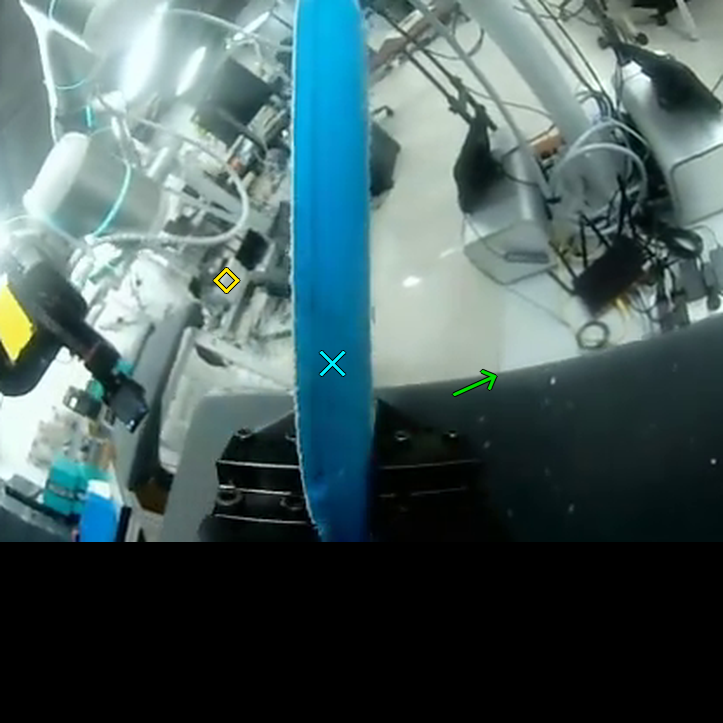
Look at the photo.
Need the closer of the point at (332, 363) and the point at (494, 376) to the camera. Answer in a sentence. For the point at (332, 363) versus the point at (494, 376), closer to the camera is the point at (332, 363).
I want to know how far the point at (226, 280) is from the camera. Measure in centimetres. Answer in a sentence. Measured from the camera, the point at (226, 280) is 303.3 cm away.
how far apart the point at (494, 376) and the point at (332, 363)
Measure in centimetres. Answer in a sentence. Between the point at (494, 376) and the point at (332, 363), the distance is 17.1 cm.
